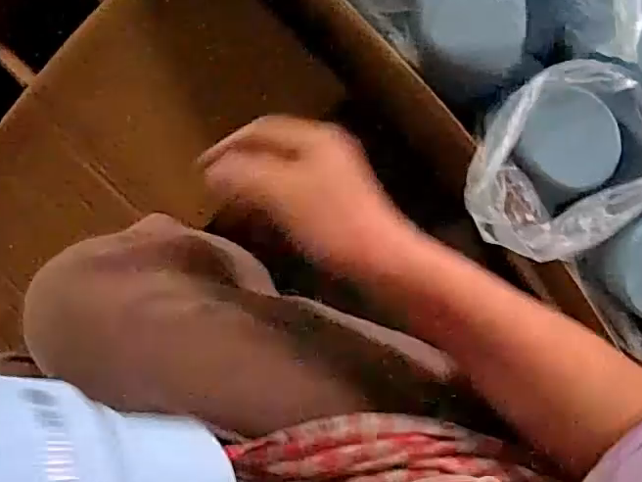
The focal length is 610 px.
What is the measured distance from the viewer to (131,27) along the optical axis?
521 mm

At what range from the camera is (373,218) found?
324 millimetres

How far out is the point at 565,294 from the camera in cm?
52.1

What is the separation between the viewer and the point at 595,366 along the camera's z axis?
30.3cm

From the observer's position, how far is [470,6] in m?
0.460

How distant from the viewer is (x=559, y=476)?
341 millimetres

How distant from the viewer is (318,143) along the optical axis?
33.7 cm

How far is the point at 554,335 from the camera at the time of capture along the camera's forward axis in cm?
30.5

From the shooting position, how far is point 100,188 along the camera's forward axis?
1.802 ft
